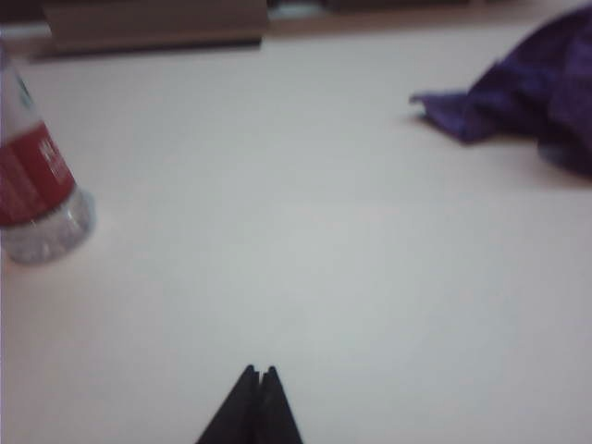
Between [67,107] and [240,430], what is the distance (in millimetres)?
527

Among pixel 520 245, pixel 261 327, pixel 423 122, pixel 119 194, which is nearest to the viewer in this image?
pixel 261 327

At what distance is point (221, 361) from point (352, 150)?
220 millimetres

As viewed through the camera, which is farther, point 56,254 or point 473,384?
point 56,254

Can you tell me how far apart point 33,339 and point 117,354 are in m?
0.057

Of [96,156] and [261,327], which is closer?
[261,327]

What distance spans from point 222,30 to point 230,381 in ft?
1.933

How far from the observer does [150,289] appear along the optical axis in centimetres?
27.3

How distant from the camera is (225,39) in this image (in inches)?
25.30

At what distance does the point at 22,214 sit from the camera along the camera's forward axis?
0.277 meters

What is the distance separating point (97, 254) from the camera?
0.303 m

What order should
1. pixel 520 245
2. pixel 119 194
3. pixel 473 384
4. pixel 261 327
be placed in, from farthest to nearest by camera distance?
pixel 119 194 → pixel 520 245 → pixel 261 327 → pixel 473 384

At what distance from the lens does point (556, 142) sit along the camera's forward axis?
13.73 inches

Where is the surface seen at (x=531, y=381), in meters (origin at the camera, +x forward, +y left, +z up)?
(0.205, -0.112, -0.078)

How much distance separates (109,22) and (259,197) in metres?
0.521

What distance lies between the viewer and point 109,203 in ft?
1.144

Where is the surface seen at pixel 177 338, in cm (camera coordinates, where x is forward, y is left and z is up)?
(24.3, 7.1, -6.8)

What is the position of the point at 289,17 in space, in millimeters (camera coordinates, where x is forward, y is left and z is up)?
(700, 19, 337)

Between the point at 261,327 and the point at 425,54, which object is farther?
the point at 425,54

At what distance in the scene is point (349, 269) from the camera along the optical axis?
270 mm

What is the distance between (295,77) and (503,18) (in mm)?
327

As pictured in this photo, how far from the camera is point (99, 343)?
24.5cm

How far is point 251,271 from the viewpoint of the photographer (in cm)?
27.6
